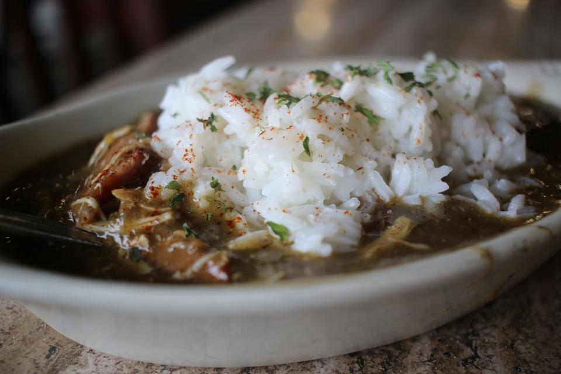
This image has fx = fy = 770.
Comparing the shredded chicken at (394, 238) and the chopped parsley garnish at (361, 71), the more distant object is the chopped parsley garnish.
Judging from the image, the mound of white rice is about 10.6 centimetres long.
